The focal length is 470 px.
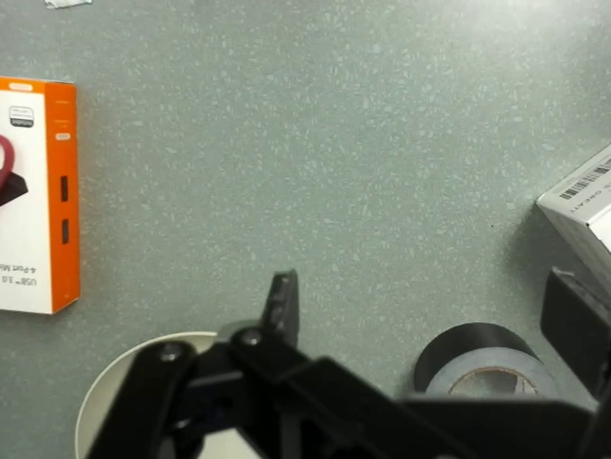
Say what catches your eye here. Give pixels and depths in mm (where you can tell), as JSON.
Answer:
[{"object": "tape", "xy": [468, 341], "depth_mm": 393}, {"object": "plate", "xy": [107, 392]}]

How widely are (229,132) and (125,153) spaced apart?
0.315 feet

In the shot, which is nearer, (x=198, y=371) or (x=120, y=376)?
(x=198, y=371)

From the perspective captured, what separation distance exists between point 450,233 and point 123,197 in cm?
29.7

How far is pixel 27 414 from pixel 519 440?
1.775 feet

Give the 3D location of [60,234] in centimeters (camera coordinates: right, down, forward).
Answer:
(-21.1, 0.4, 41.7)

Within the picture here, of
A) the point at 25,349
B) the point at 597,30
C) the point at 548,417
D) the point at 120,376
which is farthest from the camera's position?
the point at 25,349

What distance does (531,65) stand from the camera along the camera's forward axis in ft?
1.236

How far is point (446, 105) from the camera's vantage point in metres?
0.390

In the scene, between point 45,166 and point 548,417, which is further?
point 45,166

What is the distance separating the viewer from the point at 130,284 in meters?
0.450

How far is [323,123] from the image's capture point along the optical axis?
40.3 cm

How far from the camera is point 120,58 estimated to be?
1.336 ft

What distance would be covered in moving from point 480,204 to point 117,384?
37.5cm

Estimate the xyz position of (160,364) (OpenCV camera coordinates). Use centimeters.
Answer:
(-3.2, 3.0, 10.6)

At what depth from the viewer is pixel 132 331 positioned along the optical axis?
46.1 cm

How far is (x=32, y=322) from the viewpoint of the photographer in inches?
18.43

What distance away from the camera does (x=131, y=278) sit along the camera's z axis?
1.473 feet
